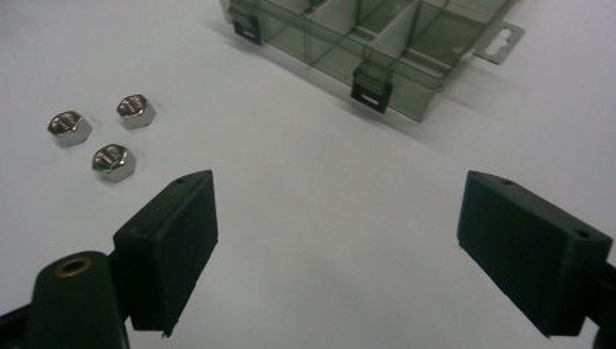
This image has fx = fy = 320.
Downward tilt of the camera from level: 60 degrees
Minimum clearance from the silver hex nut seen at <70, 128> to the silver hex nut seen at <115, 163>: 3.0 centimetres
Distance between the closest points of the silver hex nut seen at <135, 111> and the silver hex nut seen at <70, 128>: 2.2 centimetres
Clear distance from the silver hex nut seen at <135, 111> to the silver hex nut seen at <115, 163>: 2.3 centimetres
